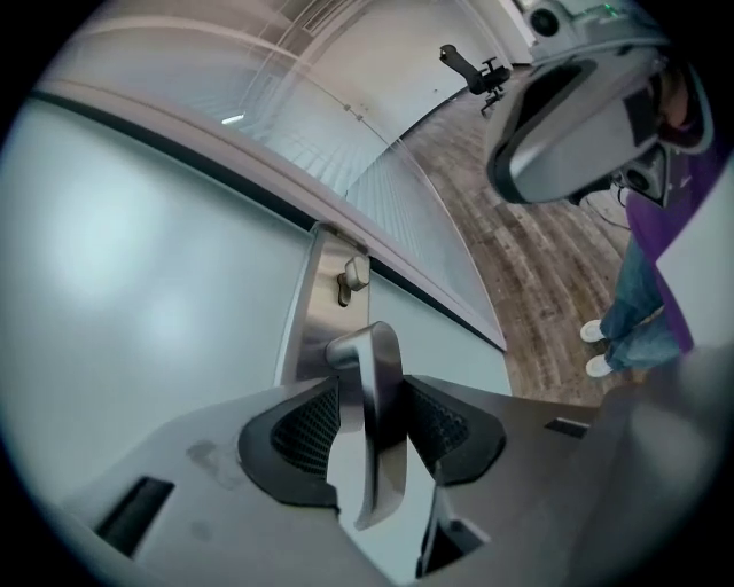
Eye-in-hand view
Pixel (263,368) vs pixel (475,241): is the first one farther from the camera? Answer: no
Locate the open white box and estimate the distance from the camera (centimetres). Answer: I don't see an open white box.
